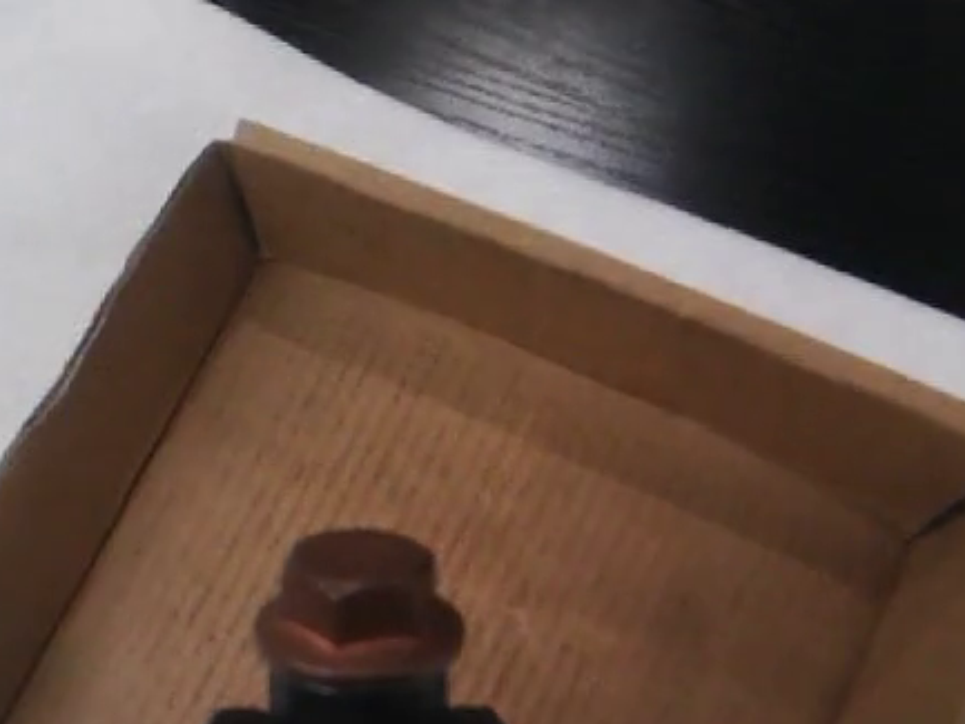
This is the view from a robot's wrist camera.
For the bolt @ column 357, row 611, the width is 17 mm.
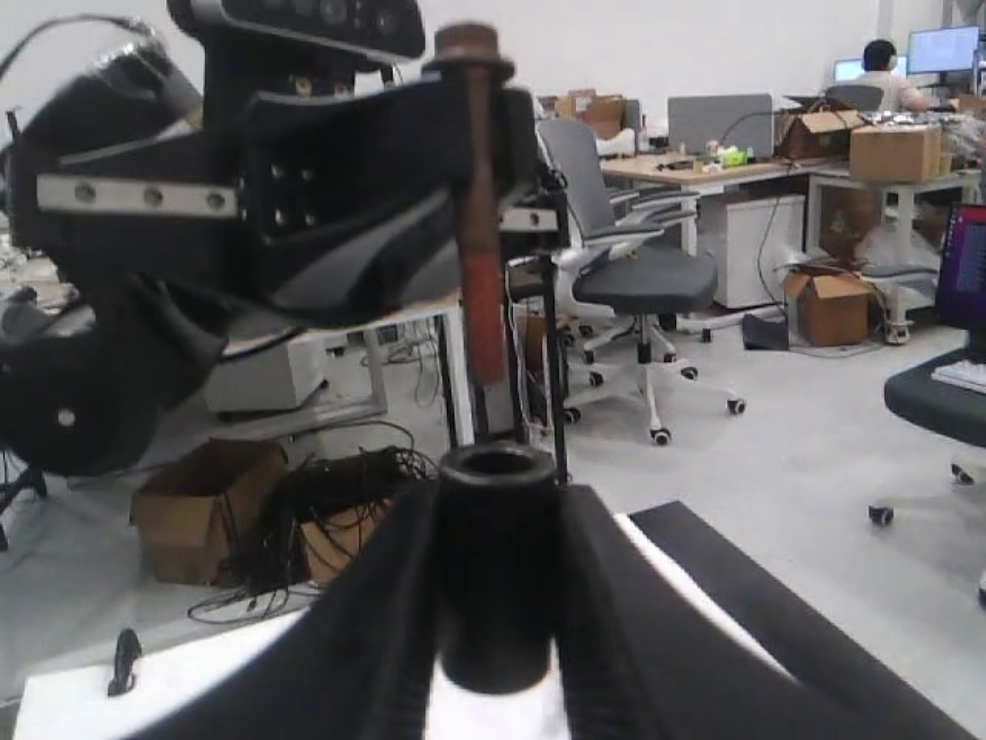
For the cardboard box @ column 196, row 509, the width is 330 mm.
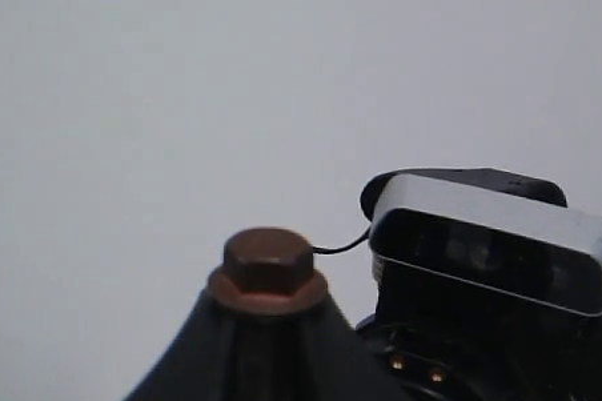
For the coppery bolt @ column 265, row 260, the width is 15 mm.
